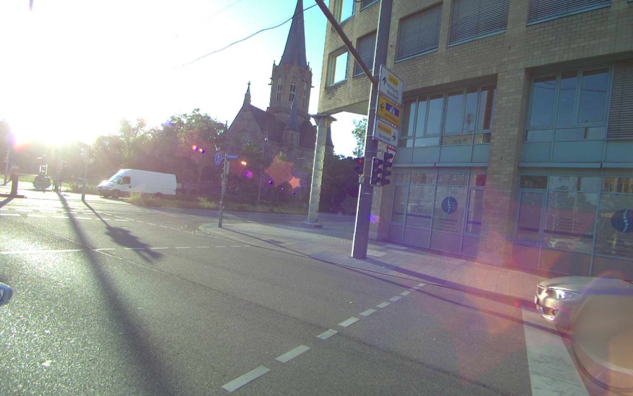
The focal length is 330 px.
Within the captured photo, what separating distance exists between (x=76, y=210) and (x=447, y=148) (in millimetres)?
16804

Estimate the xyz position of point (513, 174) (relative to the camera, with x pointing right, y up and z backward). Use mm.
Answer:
(6895, 1100, -11470)

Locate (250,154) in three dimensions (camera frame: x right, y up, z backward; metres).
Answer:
(-10.87, 8.03, -52.25)

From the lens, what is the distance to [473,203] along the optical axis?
13.1m

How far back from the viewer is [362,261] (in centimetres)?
1036

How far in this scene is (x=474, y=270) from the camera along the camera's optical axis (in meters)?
10.3

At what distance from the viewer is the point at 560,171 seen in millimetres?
11176

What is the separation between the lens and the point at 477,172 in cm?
1301

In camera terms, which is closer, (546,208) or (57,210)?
(546,208)

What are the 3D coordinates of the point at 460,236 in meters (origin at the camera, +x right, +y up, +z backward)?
(5.85, -1.18, -13.38)

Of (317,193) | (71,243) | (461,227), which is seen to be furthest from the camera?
(317,193)

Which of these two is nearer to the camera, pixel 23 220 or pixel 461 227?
pixel 23 220

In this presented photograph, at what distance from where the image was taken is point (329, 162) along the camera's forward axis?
71932 millimetres

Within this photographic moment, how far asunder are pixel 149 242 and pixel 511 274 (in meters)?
10.9

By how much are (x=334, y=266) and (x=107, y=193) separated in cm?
2694

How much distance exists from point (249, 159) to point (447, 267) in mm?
43519

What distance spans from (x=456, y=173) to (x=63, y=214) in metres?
16.1

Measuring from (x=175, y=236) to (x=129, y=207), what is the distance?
36.8 feet

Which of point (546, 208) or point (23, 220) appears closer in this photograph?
point (23, 220)

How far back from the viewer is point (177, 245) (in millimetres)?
9292

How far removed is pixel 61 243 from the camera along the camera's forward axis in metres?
7.33

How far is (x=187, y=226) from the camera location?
594 inches

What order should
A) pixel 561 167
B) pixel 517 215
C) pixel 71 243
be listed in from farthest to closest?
pixel 517 215 > pixel 561 167 > pixel 71 243
